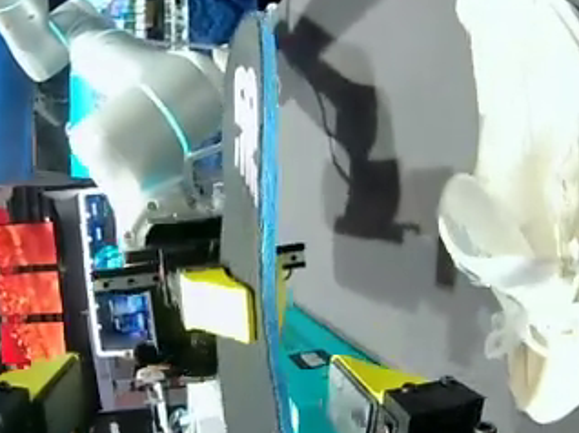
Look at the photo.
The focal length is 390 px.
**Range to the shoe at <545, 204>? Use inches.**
9.1

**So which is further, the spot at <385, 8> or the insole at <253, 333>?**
spot at <385, 8>

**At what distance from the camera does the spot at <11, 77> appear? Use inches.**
70.1

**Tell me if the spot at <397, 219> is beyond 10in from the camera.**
Yes

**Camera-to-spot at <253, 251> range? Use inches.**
5.3

